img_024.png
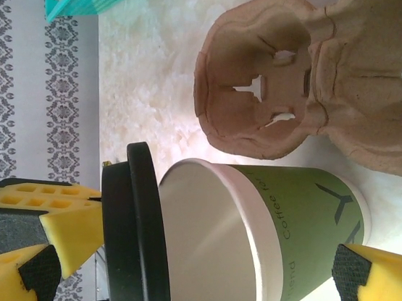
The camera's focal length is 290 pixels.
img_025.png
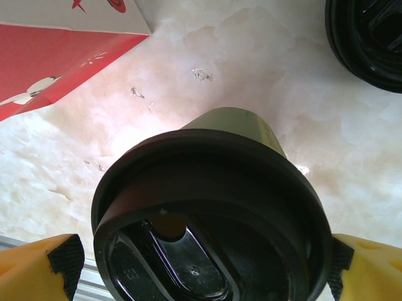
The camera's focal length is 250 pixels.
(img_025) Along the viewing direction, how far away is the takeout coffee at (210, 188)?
~0.067 metres
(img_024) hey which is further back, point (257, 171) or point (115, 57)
Point (115, 57)
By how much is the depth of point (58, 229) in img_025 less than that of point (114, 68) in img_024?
0.282 metres
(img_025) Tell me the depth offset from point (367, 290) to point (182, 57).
~0.101 metres
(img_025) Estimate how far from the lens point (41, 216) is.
~0.266 metres
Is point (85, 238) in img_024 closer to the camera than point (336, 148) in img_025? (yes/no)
Yes
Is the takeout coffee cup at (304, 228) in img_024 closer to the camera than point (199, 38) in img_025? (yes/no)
Yes
